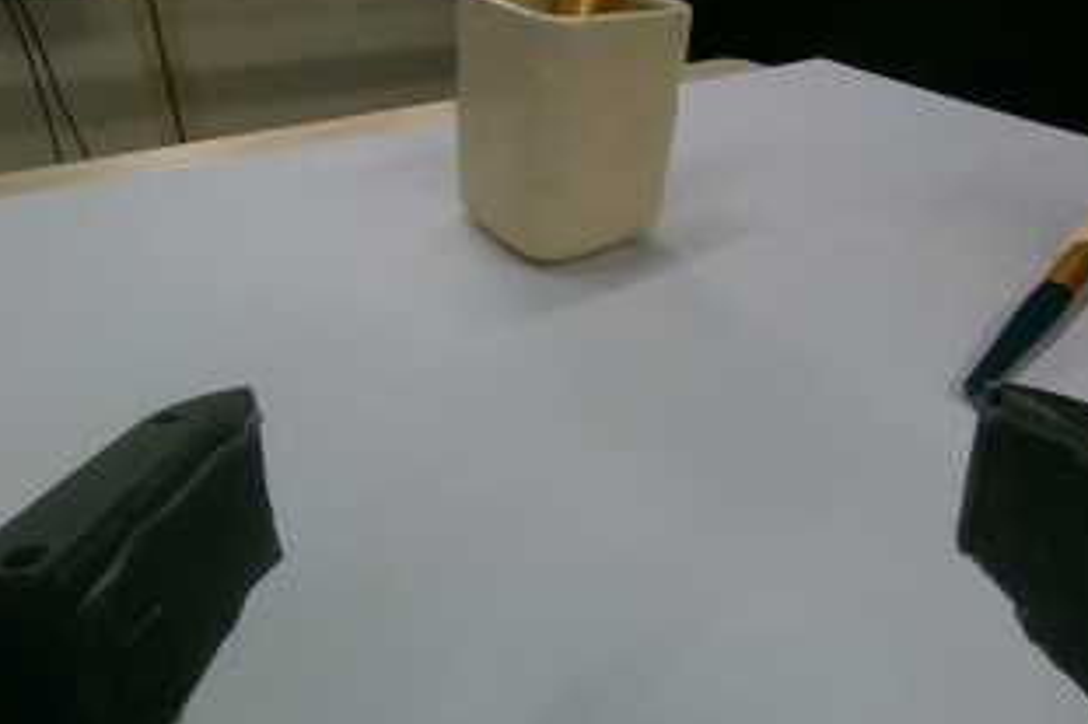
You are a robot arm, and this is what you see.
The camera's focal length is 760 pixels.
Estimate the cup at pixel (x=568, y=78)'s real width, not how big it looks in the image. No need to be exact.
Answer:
Approximately 10 cm.
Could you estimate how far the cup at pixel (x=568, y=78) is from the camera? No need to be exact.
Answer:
The camera is 30 cm from the cup at pixel (x=568, y=78).
